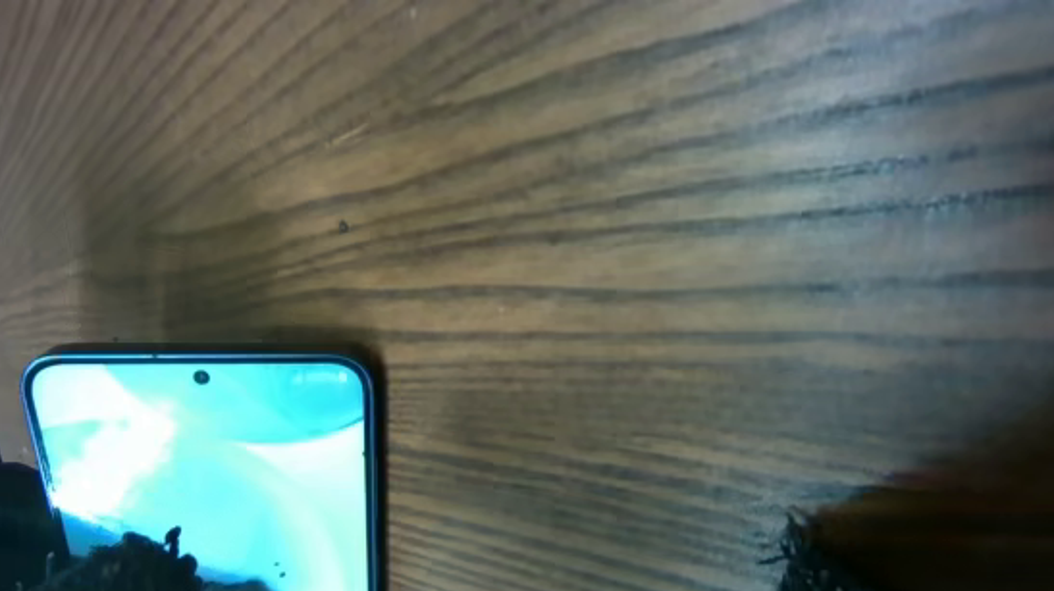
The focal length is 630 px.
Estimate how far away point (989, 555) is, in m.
0.082
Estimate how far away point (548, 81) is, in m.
0.104
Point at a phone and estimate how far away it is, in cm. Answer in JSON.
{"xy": [212, 443], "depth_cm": 14.0}
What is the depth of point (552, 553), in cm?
13.2
